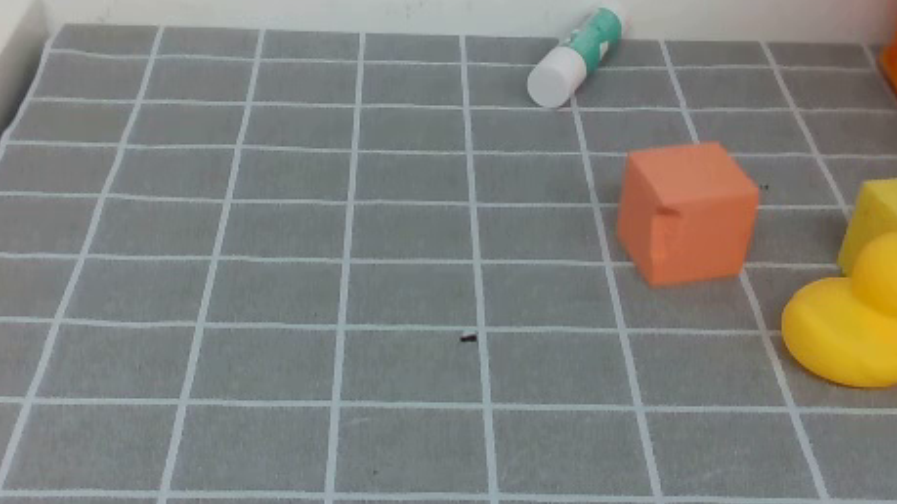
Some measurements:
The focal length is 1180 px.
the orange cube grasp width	5 centimetres.
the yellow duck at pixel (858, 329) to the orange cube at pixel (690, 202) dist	7 centimetres.
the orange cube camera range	41 centimetres.
